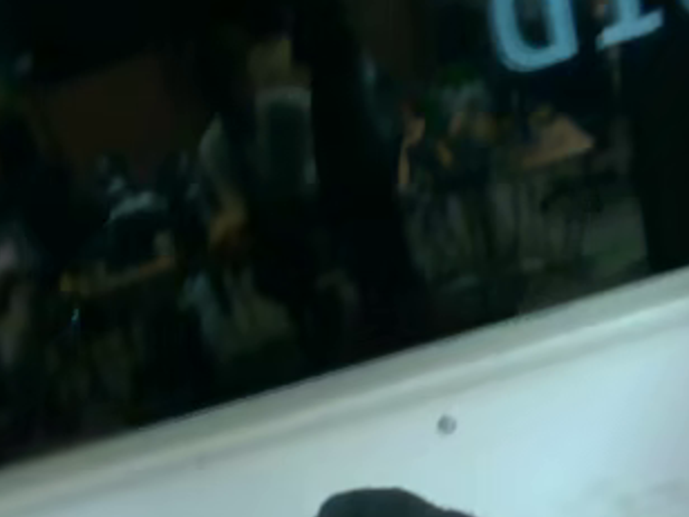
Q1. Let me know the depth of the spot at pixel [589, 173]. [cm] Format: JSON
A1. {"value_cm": 65.6}

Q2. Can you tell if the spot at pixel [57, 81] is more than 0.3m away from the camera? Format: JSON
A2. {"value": true}

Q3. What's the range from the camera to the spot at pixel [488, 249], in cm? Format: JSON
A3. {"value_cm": 67.7}

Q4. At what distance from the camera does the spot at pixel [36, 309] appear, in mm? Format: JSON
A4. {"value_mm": 685}

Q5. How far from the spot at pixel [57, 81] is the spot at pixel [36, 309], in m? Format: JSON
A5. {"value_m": 0.214}

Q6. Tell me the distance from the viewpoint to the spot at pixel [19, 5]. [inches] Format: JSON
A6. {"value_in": 23.5}

